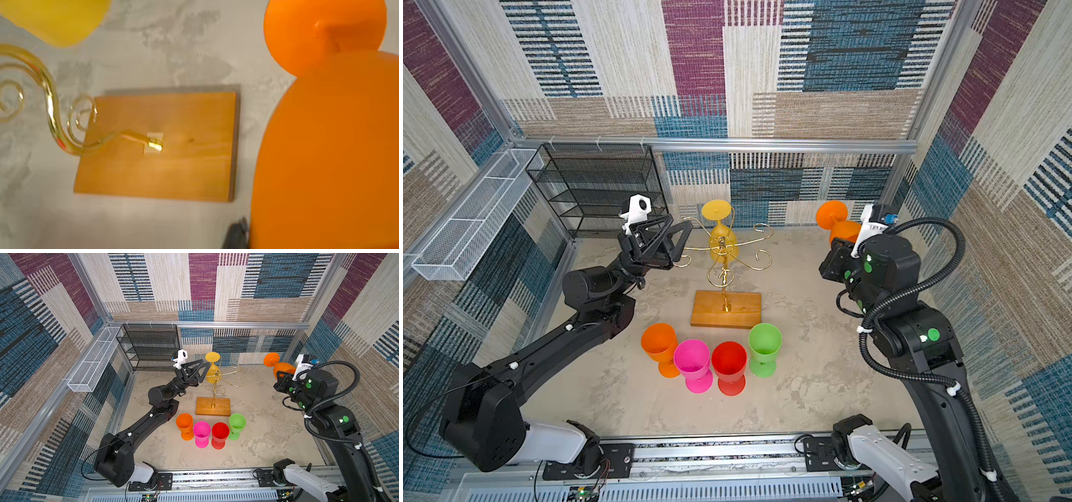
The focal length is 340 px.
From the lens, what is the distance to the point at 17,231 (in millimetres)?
542

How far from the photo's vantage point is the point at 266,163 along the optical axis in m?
0.090

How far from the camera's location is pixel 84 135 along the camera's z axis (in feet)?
1.673

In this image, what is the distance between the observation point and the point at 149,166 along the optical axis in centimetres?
45.5

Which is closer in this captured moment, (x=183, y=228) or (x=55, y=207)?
(x=183, y=228)

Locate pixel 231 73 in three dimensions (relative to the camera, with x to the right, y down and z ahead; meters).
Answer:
(0.043, -0.065, 0.460)

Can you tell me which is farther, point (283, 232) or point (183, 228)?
point (183, 228)

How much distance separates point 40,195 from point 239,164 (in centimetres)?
29.1

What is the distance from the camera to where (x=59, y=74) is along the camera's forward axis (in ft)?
1.926

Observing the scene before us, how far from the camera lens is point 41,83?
30.1 centimetres

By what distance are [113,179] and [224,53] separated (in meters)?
0.206

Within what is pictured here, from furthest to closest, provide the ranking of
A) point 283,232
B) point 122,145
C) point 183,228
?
point 122,145
point 183,228
point 283,232

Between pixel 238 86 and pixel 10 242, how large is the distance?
364mm

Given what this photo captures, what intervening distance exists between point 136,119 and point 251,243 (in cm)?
40.5

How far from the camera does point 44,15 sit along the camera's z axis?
29.2 cm

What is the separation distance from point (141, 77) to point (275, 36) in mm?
379

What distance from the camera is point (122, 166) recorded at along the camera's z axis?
0.472 m

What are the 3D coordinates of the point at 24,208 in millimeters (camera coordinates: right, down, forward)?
(-237, 101, 548)

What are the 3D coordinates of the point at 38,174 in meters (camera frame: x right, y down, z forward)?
(-0.224, 0.060, 0.553)

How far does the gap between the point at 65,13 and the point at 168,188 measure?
0.734 feet

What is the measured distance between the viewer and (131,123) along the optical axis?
1.580ft

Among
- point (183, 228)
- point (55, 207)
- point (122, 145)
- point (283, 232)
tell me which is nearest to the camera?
point (283, 232)

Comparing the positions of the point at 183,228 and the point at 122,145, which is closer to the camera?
the point at 183,228
